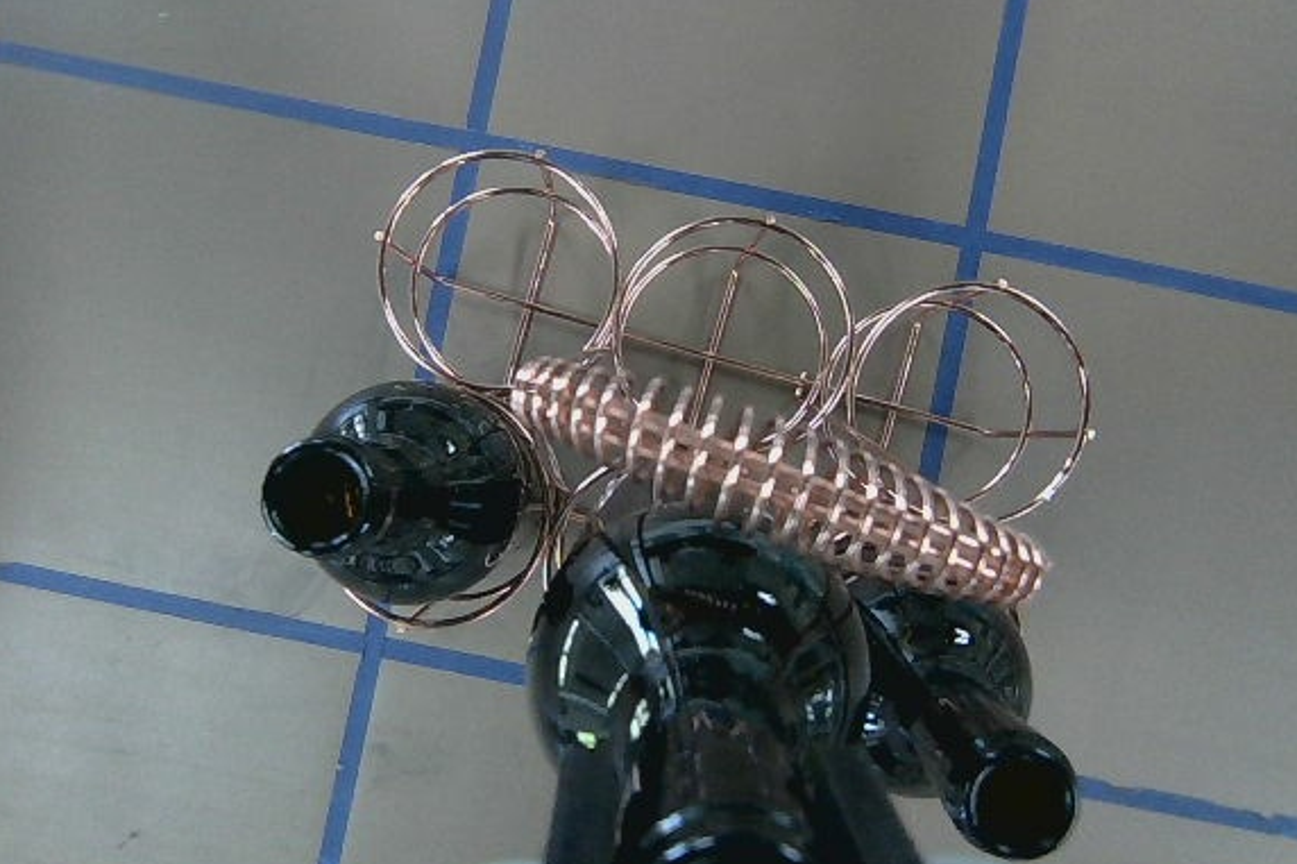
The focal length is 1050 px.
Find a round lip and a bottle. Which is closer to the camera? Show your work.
Round lip: at (320, 447), depth ≈ 23.3 cm
Bottle: at (407, 493), depth ≈ 26.9 cm
Comparison: 23.3 < 26.9
Answer: round lip
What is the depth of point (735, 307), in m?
0.487
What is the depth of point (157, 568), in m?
0.490
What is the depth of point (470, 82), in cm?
48.9
